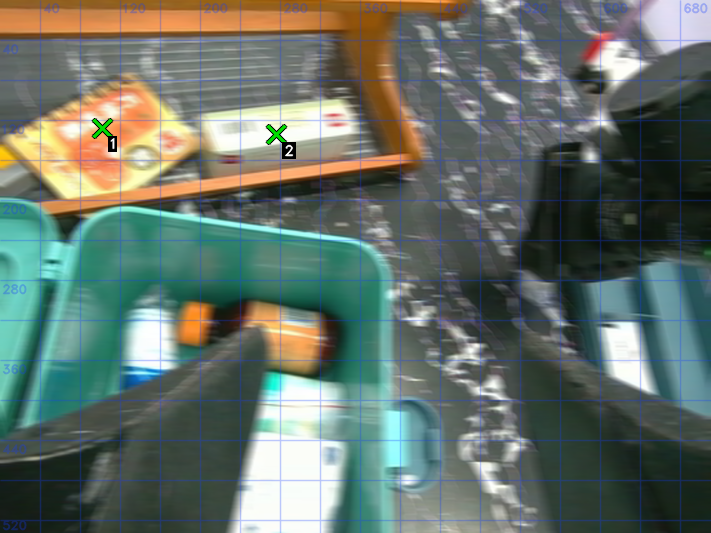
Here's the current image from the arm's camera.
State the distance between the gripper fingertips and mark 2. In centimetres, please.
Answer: 27.2
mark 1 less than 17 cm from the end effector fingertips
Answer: No.
